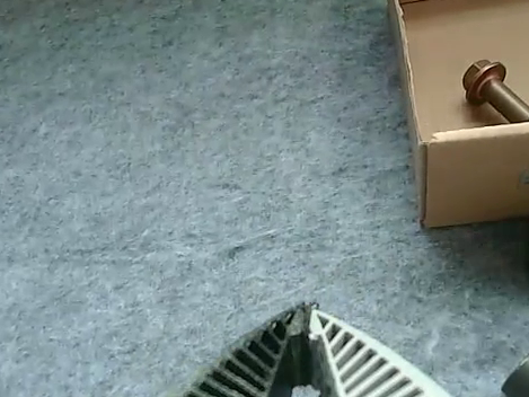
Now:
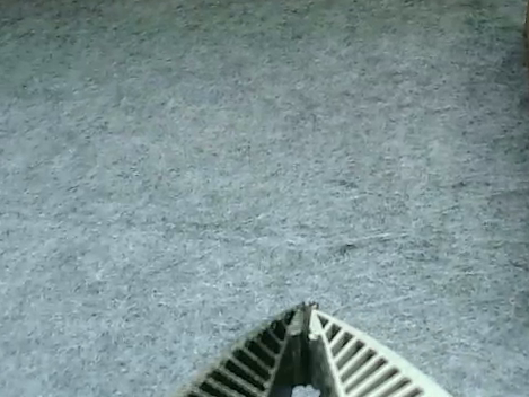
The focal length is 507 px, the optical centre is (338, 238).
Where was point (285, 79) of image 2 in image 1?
[159, 88]
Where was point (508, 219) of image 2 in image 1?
[387, 197]
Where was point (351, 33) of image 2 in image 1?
[221, 33]
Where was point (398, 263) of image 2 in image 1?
[287, 257]
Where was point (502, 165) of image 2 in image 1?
[377, 146]
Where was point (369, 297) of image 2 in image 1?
[261, 295]
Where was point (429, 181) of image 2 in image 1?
[309, 171]
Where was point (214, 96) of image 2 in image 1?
[88, 115]
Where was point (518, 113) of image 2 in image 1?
[388, 93]
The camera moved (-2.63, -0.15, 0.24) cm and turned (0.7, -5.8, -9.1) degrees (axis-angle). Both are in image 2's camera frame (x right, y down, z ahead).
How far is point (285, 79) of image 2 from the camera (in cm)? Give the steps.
Same point in image 1: (159, 88)
Lens distortion: small
Without the rotation = (159, 88) rotated by (-0.7, 5.8, 9.1) degrees = (240, 77)
Shift in x = 240 - 285 = -45 px
Pixels from centre = 240 - 338 = -98 px
Depth = (focal length * move right - pixels from centre * move ahead) / shift = (507 * (-2.63) - (-98) * 0.24) / (-45) = (-1333.41 - (-23.52)) / (-45) = -1309.89 / (-45) = 29.1 cm
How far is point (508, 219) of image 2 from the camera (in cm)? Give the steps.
Same point in image 1: (387, 197)
Lens distortion: small
Without the rotation = (387, 197) rotated by (-0.7, 5.8, 9.1) degrees = (445, 215)
Shift in x = 445 - 508 = -63 px
Pixels from centre = 445 - 338 = 107 px
Depth = (focal length * move right - pixels from centre * move ahead) / shift = (507 * (-2.63) - 107 * 0.24) / (-63) = (-1333.41 - 25.68) / (-63) = -1359.09 / (-63) = 21.6 cm
